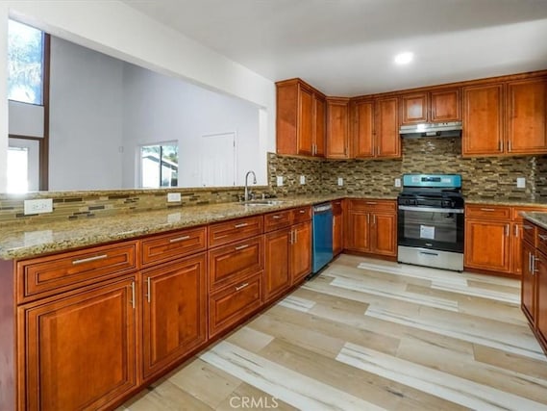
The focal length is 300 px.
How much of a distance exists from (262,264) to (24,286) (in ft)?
5.17

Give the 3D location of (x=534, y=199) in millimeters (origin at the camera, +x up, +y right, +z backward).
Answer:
(69, 3117, -3392)

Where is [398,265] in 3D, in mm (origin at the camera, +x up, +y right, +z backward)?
(-770, 1621, -3748)

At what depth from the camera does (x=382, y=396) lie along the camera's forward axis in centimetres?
152

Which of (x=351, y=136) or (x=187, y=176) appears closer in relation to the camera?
(x=351, y=136)

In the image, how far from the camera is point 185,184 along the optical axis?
533cm

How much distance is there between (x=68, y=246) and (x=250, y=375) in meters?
1.18

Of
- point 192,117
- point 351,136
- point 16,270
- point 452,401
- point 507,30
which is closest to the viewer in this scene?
point 16,270

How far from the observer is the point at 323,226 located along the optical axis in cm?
347

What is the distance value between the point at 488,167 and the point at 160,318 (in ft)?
13.5

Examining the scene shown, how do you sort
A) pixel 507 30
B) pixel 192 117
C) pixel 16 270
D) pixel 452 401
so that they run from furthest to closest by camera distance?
pixel 192 117 → pixel 507 30 → pixel 452 401 → pixel 16 270

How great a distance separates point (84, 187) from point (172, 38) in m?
4.56

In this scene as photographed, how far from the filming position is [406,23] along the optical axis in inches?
86.2

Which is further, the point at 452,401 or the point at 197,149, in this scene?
the point at 197,149

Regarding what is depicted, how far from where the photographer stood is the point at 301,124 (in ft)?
11.9

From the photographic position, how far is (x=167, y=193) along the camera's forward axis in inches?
96.6

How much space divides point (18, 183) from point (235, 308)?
195 inches

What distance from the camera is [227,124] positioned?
4.65 metres

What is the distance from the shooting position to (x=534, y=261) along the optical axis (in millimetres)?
1904

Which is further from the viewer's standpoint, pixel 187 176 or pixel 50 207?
pixel 187 176

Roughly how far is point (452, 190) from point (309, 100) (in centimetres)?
225

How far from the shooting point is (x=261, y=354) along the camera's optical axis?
1.91m

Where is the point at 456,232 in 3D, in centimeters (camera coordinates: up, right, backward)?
(-32, 219, -343)
